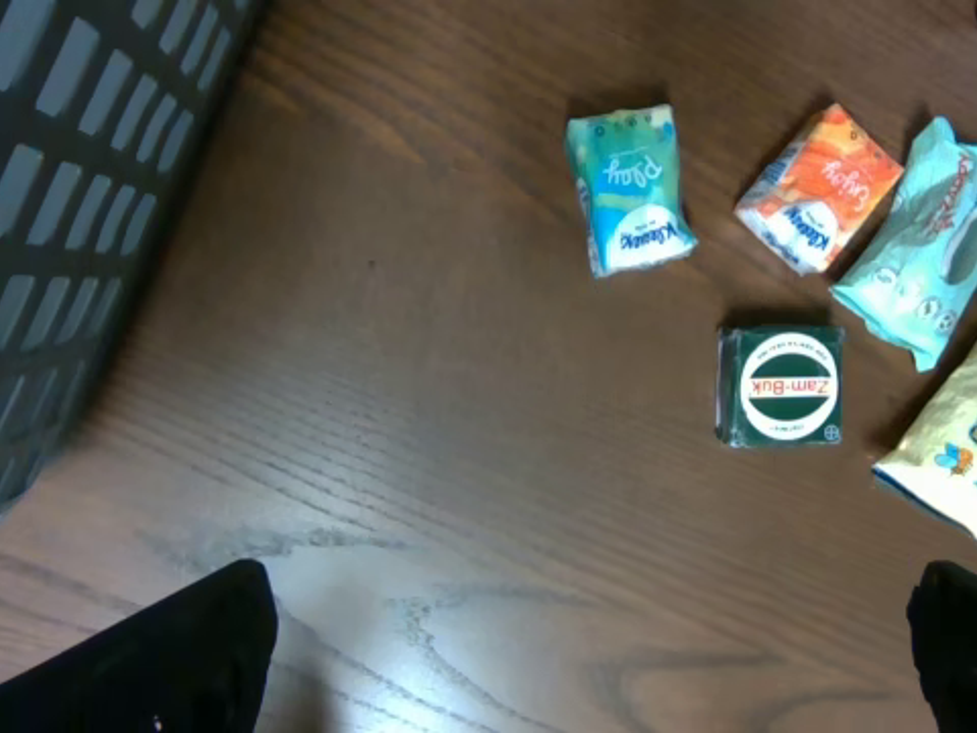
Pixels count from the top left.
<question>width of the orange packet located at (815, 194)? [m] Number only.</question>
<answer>0.053</answer>
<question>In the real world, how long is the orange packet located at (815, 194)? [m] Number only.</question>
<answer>0.075</answer>
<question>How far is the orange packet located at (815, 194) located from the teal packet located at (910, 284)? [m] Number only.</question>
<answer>0.069</answer>
